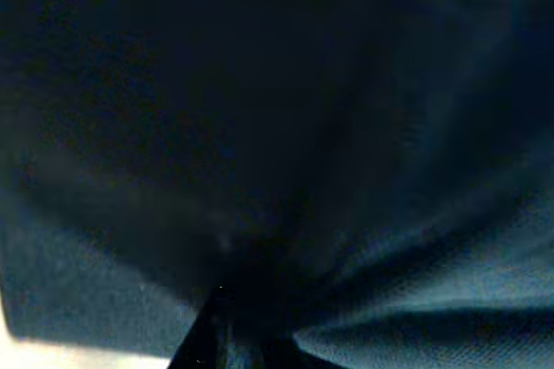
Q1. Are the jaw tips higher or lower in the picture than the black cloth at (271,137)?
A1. Lower.

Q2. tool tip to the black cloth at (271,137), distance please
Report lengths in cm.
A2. 4.6 centimetres.

